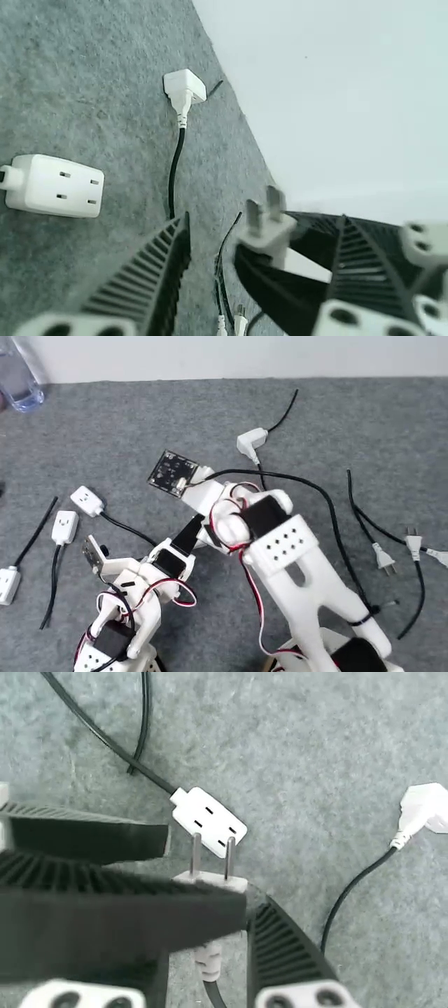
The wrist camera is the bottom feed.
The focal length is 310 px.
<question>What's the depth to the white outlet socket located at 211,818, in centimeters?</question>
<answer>22.1 centimeters</answer>
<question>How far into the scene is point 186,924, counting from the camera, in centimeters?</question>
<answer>7.5 centimeters</answer>
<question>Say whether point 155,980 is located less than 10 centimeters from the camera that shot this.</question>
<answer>yep</answer>
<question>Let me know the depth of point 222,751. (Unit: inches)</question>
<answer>9.4 inches</answer>
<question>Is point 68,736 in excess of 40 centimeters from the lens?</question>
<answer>nope</answer>
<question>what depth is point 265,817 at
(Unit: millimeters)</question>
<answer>249 millimeters</answer>
